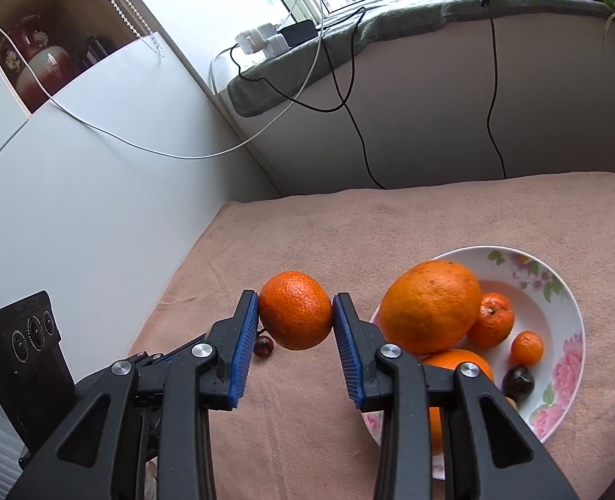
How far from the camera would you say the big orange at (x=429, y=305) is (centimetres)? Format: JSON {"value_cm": 14.1}
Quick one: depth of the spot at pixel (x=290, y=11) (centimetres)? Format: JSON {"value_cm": 76.0}
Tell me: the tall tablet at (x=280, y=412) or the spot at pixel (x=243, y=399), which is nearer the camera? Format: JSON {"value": null}
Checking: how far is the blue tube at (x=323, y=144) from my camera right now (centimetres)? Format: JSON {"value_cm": null}
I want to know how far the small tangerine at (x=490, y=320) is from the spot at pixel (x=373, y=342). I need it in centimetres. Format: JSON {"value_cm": 12.3}
